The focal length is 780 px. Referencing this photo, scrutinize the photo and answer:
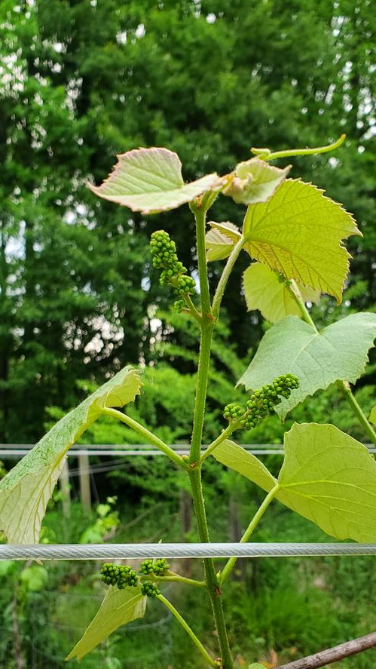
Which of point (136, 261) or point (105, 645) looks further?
point (136, 261)

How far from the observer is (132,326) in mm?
5907

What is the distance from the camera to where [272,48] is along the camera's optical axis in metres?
6.45

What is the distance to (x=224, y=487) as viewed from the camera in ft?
11.6

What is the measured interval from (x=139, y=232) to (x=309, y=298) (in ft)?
18.9

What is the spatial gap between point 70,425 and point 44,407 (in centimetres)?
591

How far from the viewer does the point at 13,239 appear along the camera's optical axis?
20.0ft

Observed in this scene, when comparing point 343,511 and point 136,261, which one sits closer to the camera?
point 343,511

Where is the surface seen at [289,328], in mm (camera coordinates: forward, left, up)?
(382, -50, 3)

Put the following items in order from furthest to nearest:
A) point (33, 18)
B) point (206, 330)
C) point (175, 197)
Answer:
point (33, 18) → point (206, 330) → point (175, 197)

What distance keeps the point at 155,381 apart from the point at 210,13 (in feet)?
14.0

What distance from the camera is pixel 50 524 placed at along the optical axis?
133 inches

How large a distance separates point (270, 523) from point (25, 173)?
12.7 ft

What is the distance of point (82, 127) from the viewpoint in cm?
607

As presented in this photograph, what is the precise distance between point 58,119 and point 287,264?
6.14 meters

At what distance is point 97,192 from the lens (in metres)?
0.26

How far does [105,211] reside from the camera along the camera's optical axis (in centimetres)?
608

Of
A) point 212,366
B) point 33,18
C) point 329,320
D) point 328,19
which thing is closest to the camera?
point 329,320

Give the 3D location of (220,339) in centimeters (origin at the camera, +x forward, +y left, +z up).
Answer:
(523, -22, -3)

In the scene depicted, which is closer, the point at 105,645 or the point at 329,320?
the point at 105,645

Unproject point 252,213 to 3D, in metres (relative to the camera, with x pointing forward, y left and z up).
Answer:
(0.33, -0.03, 0.05)

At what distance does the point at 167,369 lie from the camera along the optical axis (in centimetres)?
355

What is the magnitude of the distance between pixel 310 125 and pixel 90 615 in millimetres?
5104
